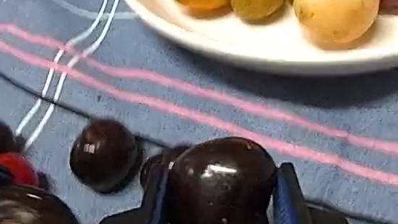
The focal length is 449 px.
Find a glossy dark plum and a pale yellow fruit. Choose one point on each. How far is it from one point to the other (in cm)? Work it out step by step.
Glossy dark plum: pixel (221, 197), depth ≈ 10.6 cm
Pale yellow fruit: pixel (335, 4), depth ≈ 18.5 cm
Difference across the image ≈ 7.5 cm
Depth difference = 18.5 - 10.6 = 7.9 cm
Straight-line distance = sqrt(difference across the image^2 + depth difference^2) = sqrt(7.5^2 + 7.9^2) = 10.9 cm
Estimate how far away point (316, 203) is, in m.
0.161
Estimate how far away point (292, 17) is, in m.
0.228
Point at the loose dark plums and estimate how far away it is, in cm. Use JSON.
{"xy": [105, 154], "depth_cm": 17.8}
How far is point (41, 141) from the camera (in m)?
0.220
